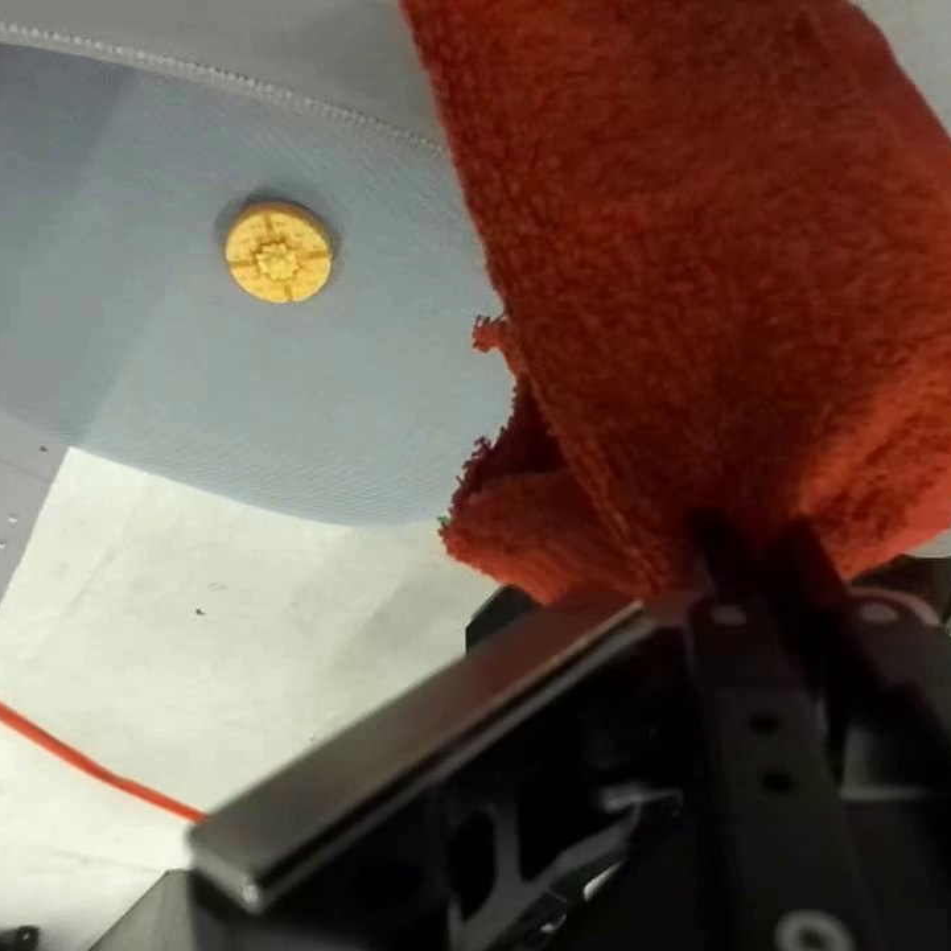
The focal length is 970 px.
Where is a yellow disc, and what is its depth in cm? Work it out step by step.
Position in the image: (279, 255)
Opposite edges: (226, 252), (332, 252)
Apparent size = 332 - 226 = 106 px
Real size ≈ 7.2 cm
Depth = focal length × real size / apparent size = 970 × 7.2 / 106 = 65.9 cm
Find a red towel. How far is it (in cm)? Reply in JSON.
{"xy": [761, 334], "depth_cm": 16.6}
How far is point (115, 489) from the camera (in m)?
1.405
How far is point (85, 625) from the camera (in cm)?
159.6
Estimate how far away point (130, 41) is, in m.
0.209
